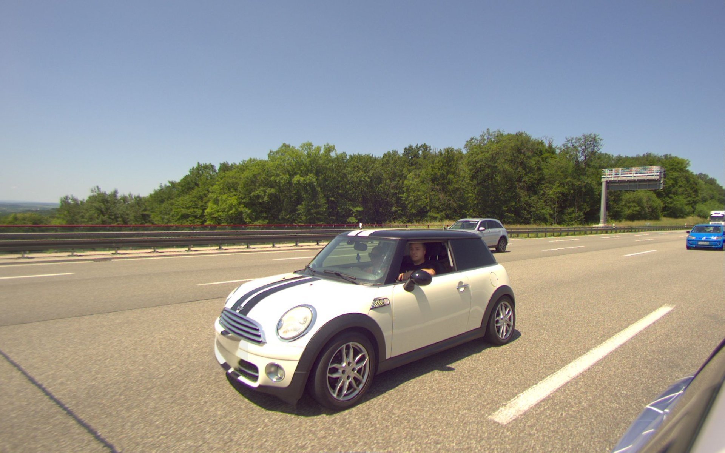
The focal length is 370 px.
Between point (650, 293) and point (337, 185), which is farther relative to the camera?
point (337, 185)

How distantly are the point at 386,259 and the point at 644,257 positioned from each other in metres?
16.3

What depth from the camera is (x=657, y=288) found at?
27.7 ft

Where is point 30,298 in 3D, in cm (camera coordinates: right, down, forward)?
(-628, 140, 719)

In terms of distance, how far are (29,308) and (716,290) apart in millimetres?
13697

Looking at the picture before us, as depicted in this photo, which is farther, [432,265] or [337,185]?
[337,185]

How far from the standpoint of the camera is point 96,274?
33.7 ft

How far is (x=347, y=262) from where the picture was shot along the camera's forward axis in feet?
15.1

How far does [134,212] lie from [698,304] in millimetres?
59349

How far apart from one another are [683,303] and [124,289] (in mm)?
11140

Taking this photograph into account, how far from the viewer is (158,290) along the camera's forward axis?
26.4 feet

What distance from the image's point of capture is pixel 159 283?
8840 millimetres

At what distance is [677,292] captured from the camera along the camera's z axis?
7.97 metres

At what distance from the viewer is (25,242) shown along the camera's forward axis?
12.4m

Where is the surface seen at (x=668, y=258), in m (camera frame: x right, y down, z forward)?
(13.20, 1.46, 15.93)

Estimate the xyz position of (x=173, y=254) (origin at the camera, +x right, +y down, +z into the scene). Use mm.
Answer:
(-7441, 1250, 15139)

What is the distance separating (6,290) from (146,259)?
246 inches

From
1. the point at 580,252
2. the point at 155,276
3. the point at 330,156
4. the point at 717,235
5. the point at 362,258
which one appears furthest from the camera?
the point at 330,156

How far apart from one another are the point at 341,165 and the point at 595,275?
207 ft

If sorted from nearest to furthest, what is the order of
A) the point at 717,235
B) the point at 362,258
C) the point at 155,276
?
the point at 362,258 < the point at 155,276 < the point at 717,235

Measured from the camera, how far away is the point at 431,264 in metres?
4.68

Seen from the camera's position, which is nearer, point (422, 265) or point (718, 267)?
point (422, 265)

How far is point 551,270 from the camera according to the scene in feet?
38.0
